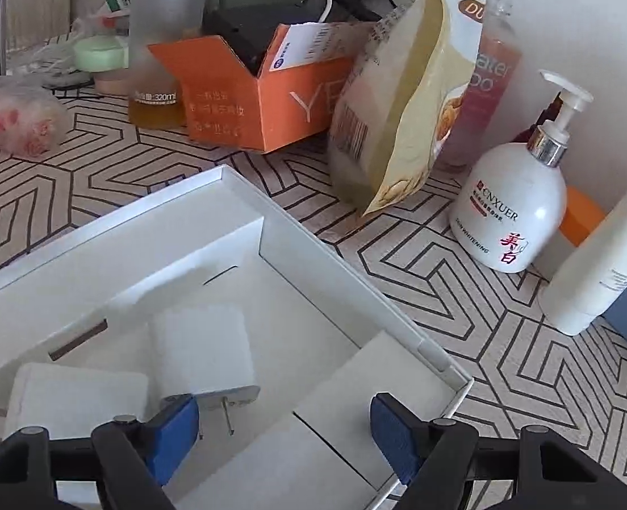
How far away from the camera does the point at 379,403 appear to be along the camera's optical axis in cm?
13.0

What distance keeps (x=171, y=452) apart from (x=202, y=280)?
11.4 cm

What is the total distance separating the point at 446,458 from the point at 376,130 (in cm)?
19.2

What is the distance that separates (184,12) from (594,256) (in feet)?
1.056

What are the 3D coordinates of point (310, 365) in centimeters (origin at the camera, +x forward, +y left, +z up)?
(19.8, 0.1, -5.3)

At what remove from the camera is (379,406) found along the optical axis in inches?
5.14

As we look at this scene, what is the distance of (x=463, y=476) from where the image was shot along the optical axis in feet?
0.219

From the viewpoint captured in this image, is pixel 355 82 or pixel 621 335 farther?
pixel 621 335

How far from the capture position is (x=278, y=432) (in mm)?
145

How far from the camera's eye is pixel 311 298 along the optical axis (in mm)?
222

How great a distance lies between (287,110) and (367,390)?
0.193 m

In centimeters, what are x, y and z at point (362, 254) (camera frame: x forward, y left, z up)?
(26.5, -3.0, 0.1)

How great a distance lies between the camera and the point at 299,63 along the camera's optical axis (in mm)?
263

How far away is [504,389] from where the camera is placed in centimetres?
22.1

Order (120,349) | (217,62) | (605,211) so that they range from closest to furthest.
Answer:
(120,349)
(217,62)
(605,211)

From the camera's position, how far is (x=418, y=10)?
7.17 inches

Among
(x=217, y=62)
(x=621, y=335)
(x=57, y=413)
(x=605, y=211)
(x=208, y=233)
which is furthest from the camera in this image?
(x=605, y=211)

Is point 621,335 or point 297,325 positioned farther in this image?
point 621,335

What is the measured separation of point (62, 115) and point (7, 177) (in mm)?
63

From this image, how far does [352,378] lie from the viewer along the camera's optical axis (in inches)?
6.68

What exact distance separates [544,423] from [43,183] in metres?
0.358

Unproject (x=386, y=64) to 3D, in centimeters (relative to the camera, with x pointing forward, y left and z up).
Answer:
(21.3, -4.0, 10.4)

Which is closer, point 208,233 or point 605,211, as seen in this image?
point 208,233
